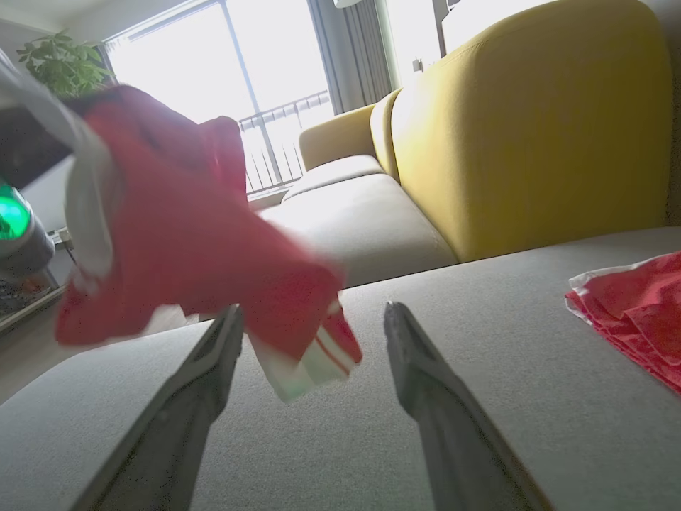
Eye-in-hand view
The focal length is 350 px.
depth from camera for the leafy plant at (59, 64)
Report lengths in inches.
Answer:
109.5 inches.
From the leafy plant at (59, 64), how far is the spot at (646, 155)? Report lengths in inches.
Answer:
Estimated: 151.9 inches.
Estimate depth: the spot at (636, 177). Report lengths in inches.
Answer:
Roughly 22.5 inches.
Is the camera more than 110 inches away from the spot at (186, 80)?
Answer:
Yes
